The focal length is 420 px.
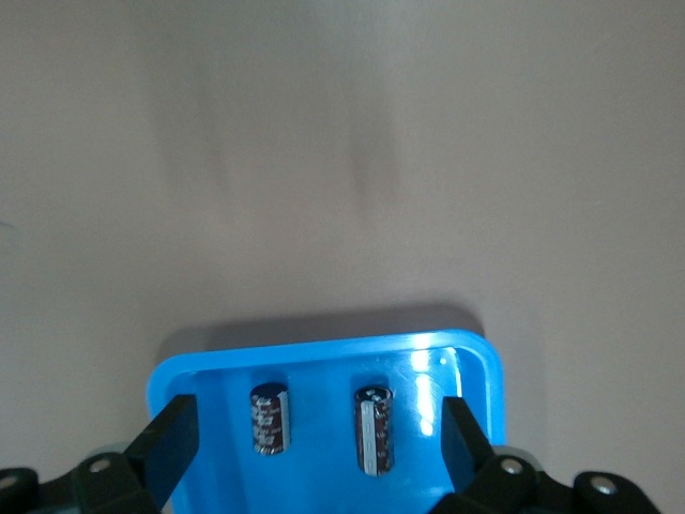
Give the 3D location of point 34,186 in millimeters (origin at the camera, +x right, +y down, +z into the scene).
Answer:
(-234, -56, 309)

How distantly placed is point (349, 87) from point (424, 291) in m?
0.158

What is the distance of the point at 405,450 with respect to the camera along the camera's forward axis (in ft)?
1.123

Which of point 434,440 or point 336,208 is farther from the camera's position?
point 434,440

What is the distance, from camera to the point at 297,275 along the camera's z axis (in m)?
0.318

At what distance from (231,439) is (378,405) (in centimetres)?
13.3

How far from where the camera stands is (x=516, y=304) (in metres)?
0.318

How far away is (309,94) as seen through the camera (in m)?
0.290

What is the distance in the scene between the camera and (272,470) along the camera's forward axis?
0.349 metres

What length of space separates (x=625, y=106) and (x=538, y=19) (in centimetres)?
8.6

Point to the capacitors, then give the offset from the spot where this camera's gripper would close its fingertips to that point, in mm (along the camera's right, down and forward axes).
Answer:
(269, 418), offset (-47, 54, 144)

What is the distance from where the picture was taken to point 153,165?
30.3 centimetres

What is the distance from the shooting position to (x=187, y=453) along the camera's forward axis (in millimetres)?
141

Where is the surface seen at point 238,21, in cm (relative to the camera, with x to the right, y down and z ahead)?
(-7.4, -16.4, 28.2)

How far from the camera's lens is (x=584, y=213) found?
303mm

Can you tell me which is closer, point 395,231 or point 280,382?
point 395,231

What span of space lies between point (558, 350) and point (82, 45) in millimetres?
416
